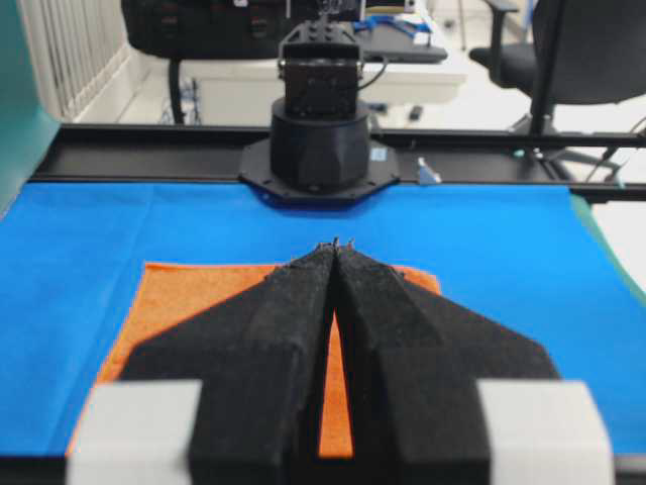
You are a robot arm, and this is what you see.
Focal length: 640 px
Compute the depth of the point at (174, 56) in camera coordinates.
Answer: About 142.6 cm
Say the depth of the point at (489, 163).
Answer: About 88.6 cm
What's the distance from my viewpoint to the point at (132, 165)?
Answer: About 87.4 cm
What is the Euclidean distance between the point at (489, 163) and the point at (174, 56)?
Answer: About 82.8 cm
I want to know how far the point at (606, 379) is from the camera.
Answer: About 52.4 cm
